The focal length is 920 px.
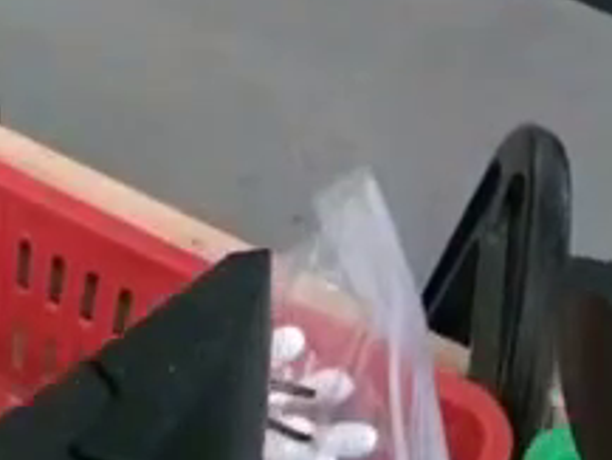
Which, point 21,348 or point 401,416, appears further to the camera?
point 21,348

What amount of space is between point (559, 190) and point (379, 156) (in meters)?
1.212

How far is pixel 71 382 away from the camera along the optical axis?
0.243 ft

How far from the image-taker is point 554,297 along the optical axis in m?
0.181

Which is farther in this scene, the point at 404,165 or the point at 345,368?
the point at 404,165

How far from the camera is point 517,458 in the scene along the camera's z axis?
16.8 cm

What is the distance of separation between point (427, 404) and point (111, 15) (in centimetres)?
144.1

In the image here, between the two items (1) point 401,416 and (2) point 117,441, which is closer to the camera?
(2) point 117,441

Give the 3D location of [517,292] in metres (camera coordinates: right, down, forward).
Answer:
(0.043, 0.012, 0.186)

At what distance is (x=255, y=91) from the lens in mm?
1440

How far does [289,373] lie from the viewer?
14.0 cm

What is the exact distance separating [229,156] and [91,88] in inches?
9.48

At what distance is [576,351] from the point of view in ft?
0.324

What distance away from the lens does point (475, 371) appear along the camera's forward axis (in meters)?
0.196

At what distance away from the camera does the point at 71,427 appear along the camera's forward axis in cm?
6.6

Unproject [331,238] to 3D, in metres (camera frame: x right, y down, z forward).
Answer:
(0.004, 0.001, 0.146)

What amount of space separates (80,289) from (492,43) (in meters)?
1.506

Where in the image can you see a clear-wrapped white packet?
(322, 393)
